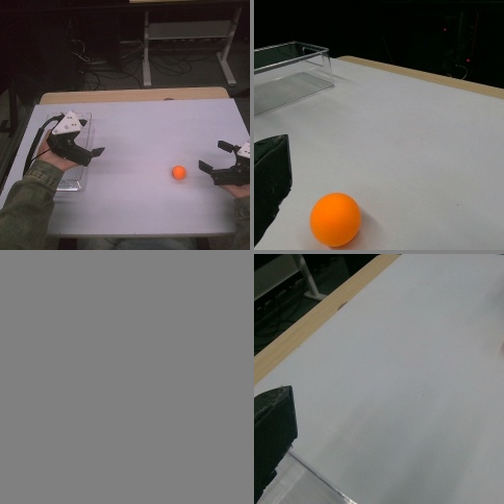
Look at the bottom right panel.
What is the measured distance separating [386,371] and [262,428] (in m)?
0.273

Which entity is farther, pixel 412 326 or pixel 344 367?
pixel 412 326

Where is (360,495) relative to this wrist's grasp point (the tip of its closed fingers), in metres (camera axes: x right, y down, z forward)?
(-0.032, 0.114, 0.122)

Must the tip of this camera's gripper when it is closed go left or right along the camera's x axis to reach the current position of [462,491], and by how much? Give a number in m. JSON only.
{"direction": "right", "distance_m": 0.069}

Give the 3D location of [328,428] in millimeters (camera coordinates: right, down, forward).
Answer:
(-65, 64, 294)

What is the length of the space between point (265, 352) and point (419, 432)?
0.346 metres

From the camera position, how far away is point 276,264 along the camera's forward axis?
164.0 cm

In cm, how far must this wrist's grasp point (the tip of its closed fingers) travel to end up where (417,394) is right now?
19.0

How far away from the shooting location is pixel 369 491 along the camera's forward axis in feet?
0.775

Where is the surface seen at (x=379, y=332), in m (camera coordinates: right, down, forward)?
(0.001, -0.080, 0.391)

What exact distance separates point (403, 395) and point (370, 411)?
49 mm

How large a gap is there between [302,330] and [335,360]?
15.1 cm

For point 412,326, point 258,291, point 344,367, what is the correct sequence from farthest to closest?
point 258,291, point 412,326, point 344,367

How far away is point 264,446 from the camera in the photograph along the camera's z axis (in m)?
0.067

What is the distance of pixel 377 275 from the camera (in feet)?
1.813

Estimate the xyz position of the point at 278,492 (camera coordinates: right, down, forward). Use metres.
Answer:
(-0.112, 0.126, 0.254)

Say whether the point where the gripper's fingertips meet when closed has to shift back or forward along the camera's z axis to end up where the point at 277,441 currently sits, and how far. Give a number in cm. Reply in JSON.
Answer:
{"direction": "back", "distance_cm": 4.0}

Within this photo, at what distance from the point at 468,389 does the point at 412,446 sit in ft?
0.338

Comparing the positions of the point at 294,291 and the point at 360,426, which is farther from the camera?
the point at 294,291

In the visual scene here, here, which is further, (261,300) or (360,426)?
(261,300)

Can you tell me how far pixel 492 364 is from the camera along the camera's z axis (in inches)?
11.95

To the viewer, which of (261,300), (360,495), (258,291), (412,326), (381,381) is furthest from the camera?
(261,300)

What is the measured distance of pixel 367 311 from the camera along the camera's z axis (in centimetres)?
43.7

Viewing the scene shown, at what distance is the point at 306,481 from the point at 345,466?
4.6cm

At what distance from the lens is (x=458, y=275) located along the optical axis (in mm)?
452

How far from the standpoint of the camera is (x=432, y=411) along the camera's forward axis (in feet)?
0.912

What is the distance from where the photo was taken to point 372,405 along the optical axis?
302mm
